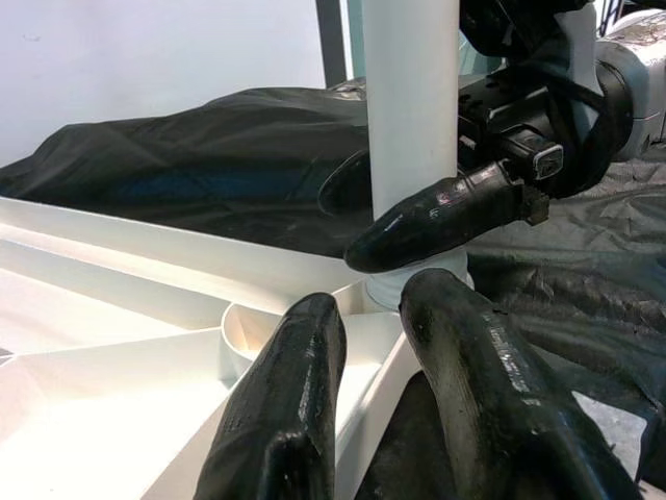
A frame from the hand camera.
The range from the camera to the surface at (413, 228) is 5.9 inches.
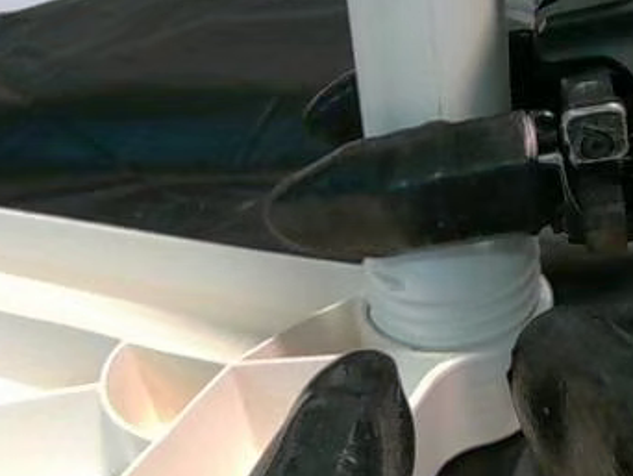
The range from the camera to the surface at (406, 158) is 6.1 inches.
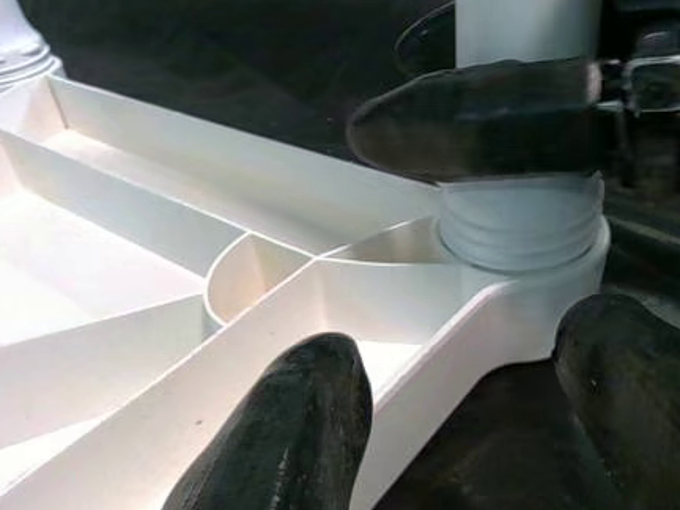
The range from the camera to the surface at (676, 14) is 5.0 inches.
